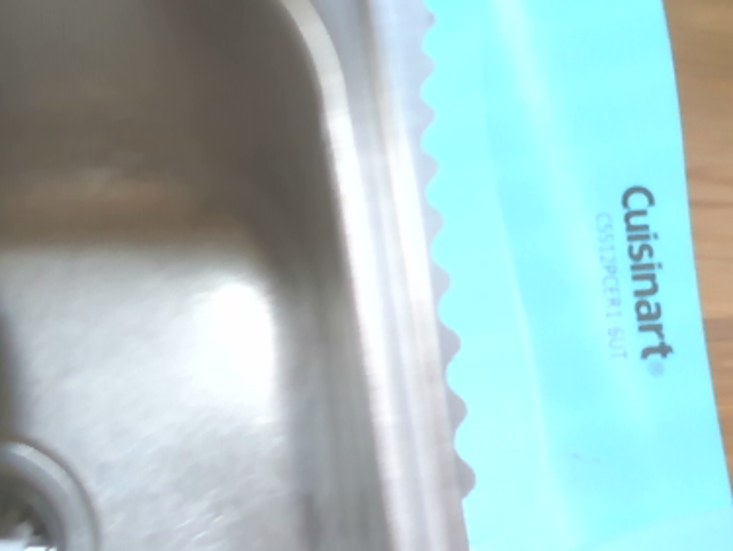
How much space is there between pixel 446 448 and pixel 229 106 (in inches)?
8.67

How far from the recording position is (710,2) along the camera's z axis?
0.561 metres

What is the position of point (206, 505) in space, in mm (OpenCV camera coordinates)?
(-67, 97, 508)

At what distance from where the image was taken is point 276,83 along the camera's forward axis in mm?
443

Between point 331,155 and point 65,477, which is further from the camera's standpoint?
point 65,477

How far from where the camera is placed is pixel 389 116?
35.8 centimetres

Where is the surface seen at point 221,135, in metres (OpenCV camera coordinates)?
(-0.063, -0.061, 0.521)

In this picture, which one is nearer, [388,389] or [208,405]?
[388,389]

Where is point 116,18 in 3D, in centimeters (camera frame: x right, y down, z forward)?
(-9.3, -9.6, 44.9)

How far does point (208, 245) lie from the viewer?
1.757ft

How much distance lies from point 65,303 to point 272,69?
0.530ft

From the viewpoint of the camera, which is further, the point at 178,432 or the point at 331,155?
the point at 178,432

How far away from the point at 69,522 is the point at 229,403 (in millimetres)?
81

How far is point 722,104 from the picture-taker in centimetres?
54.7

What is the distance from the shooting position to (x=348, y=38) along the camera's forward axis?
0.371m

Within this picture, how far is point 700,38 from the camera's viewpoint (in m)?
0.556

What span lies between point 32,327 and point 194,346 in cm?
7.0

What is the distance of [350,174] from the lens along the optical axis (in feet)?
1.168

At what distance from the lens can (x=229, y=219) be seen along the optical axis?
1.767 ft

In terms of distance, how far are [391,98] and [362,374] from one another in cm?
8.4

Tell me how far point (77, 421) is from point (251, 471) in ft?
0.254
